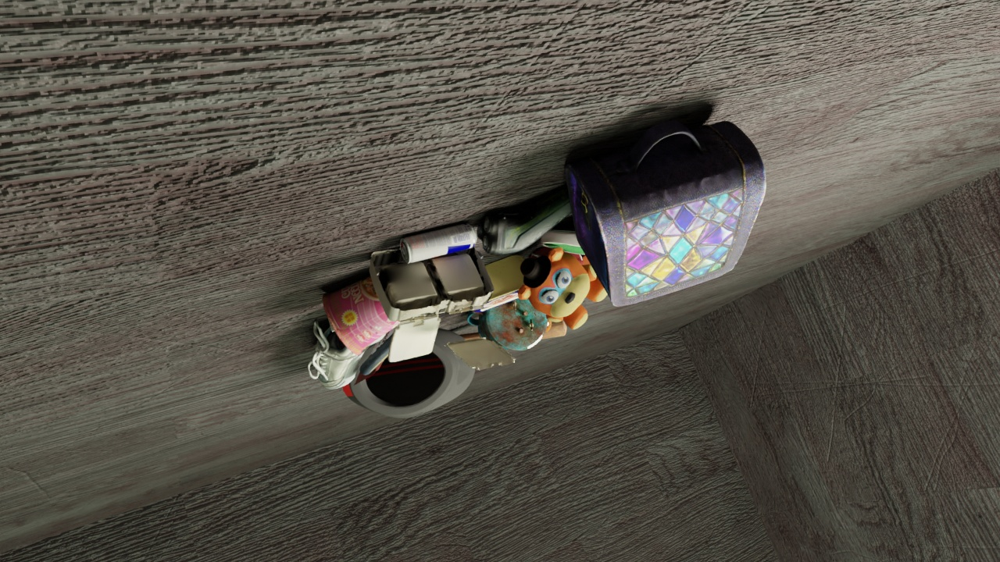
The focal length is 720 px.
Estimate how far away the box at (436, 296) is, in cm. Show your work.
Edge pixels: (374, 290), (516, 290)
Real size across the view ≈ 18.1 cm
Size in the image = 516 - 374 = 142 px
Depth = focal length * real size / size in the image = 720 * 18.1 / 142 = 91.8 cm
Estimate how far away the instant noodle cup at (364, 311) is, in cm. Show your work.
Edge pixels: (327, 294), (362, 352)
Real size across the view ≈ 9.3 cm
Size in the image = sqrt((362 - 327)^2 + (352 - 294)^2) = 68 px
Depth = focal length * real size / size in the image = 720 * 9.3 / 68 = 98.5 cm
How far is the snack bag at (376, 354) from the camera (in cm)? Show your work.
Edge pixels: (392, 339), (356, 381)
Real size across the view ≈ 9.3 cm
Size in the image = sqrt((392 - 356)^2 + (381 - 339)^2) = 55 px
Depth = focal length * real size / size in the image = 720 * 9.3 / 55 = 121.7 cm
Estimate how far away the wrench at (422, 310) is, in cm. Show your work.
Edge pixels: (373, 288), (492, 288)
Real size across the view ≈ 18.2 cm
Size in the image = 492 - 373 = 119 px
Depth = focal length * real size / size in the image = 720 * 18.2 / 119 = 110.1 cm
